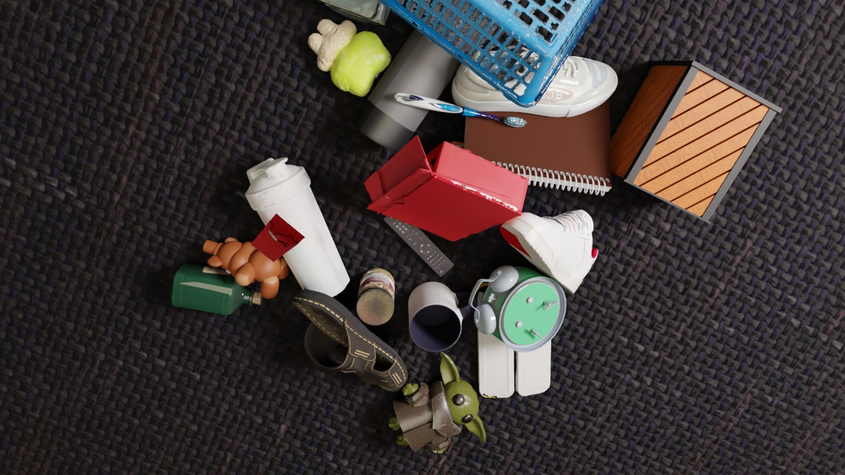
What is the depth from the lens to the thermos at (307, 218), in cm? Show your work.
Opposite edges: (266, 159), (335, 296)
Physical span parallel to the image plane: about 23.1 cm
Apparent span = sqrt((335 - 266)^2 + (296 - 159)^2) = 153 px
Focal length: about 610 px
Depth = focal length * physical span / apparent span = 610 * 23.1 / 153 = 92.1 cm
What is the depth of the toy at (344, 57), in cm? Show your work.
Opposite edges: (318, 23), (384, 70)
Physical span parallel to the image plane: about 11.5 cm
Apparent span = sqrt((384 - 318)^2 + (70 - 23)^2) = 81 px
Depth = focal length * physical span / apparent span = 610 * 11.5 / 81 = 86.6 cm
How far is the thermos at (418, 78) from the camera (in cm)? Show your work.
Opposite edges: (438, 46), (372, 140)
Physical span parallel to the image plane: about 16.3 cm
Apparent span = sqrt((438 - 372)^2 + (140 - 46)^2) = 115 px
Depth = focal length * physical span / apparent span = 610 * 16.3 / 115 = 86.5 cm
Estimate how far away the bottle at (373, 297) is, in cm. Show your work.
Opposite edges: (376, 268), (374, 325)
Physical span parallel to the image plane: about 8.9 cm
Apparent span = sqrt((376 - 374)^2 + (325 - 268)^2) = 57 px
Depth = focal length * physical span / apparent span = 610 * 8.9 / 57 = 95.2 cm
